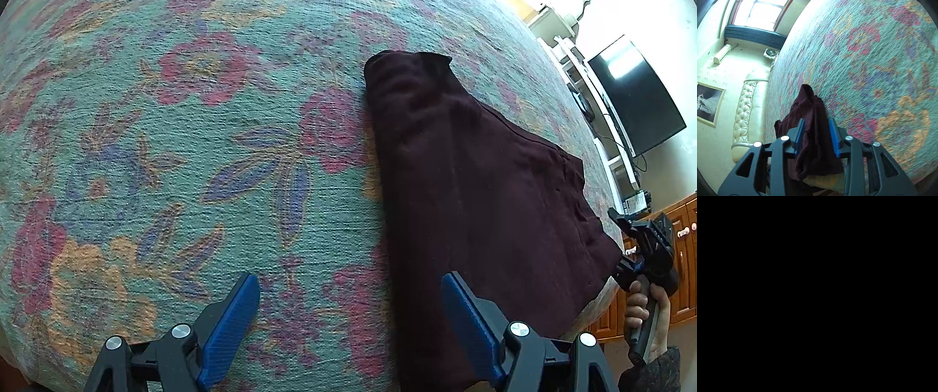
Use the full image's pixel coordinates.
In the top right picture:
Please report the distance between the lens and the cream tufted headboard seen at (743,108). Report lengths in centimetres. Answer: 122.6 centimetres
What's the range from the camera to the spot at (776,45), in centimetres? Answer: 245.6 centimetres
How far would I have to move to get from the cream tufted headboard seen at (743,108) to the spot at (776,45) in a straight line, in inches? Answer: 87.0 inches
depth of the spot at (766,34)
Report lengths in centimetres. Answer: 204.5 centimetres
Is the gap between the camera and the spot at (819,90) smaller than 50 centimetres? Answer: Yes
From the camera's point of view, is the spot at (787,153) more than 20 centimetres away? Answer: No
